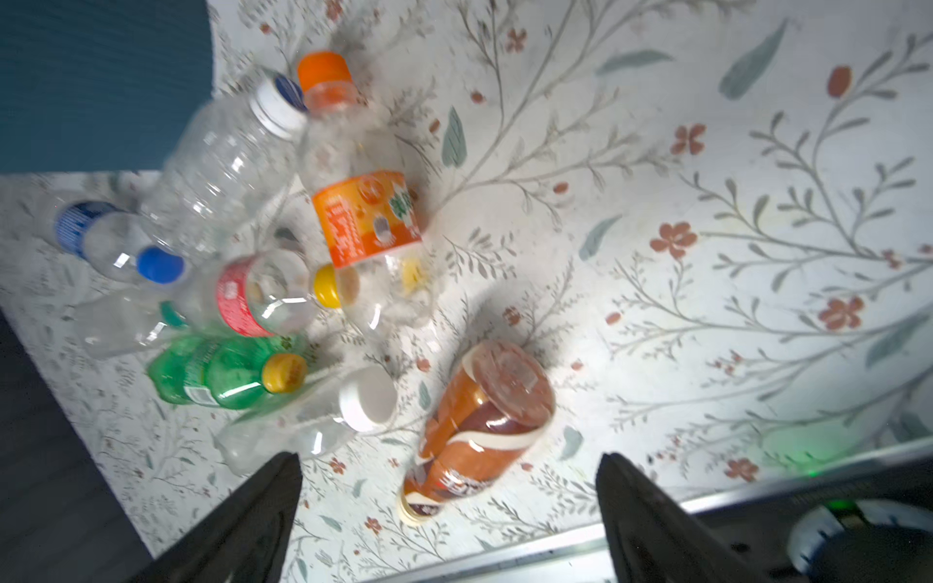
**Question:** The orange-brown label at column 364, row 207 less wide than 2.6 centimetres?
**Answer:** No.

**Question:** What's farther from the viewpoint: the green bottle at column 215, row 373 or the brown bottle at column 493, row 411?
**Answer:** green bottle

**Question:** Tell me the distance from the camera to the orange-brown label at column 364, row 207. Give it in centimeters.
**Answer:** 17.8

